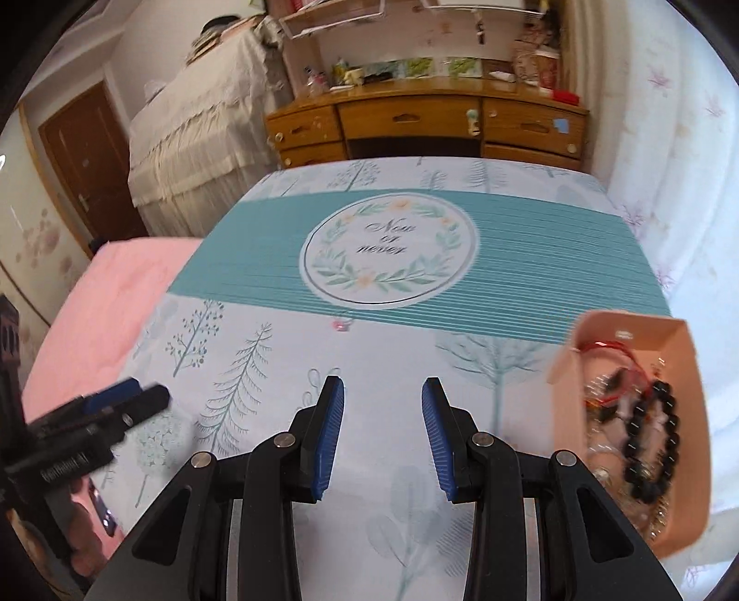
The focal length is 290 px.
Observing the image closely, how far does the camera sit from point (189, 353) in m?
0.263

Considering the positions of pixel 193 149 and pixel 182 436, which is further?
pixel 193 149

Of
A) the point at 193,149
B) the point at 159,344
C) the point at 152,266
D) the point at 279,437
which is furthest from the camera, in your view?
the point at 193,149

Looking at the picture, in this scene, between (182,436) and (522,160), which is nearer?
(182,436)

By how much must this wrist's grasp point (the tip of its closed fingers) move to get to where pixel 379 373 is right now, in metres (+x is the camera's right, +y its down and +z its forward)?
(-0.002, 0.007, 0.086)

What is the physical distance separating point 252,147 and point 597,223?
1.292 m

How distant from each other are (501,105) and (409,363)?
86.5 cm

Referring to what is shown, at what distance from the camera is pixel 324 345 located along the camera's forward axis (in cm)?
23.9

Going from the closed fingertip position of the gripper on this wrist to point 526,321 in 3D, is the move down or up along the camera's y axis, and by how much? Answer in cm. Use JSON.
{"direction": "up", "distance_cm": 3.3}

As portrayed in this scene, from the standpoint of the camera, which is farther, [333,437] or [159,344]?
[159,344]

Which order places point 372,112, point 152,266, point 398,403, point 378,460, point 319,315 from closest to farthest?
1. point 378,460
2. point 398,403
3. point 319,315
4. point 152,266
5. point 372,112

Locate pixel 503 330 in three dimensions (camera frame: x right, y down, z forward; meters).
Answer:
(0.100, 0.011, 0.218)

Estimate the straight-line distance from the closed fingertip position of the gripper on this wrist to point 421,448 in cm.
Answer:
7.4

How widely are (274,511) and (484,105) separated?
0.977 metres

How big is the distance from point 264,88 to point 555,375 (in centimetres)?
144.7

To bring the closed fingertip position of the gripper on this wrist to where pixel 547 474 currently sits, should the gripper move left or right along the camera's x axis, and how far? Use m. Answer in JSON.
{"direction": "right", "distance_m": 0.049}

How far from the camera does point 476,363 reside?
8.08 inches

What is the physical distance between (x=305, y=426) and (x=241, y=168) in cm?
129.3

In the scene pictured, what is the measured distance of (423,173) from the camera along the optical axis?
1.326 ft

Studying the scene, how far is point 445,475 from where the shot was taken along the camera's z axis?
0.072 metres

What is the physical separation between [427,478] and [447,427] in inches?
4.07

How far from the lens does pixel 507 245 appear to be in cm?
27.5

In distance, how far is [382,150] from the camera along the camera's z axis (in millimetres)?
911

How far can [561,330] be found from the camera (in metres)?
0.207

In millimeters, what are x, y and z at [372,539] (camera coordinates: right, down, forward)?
(-6, 143, 141)

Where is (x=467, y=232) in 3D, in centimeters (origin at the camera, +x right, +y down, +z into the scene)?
(9.7, -9.5, 29.9)

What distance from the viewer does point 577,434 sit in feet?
0.393
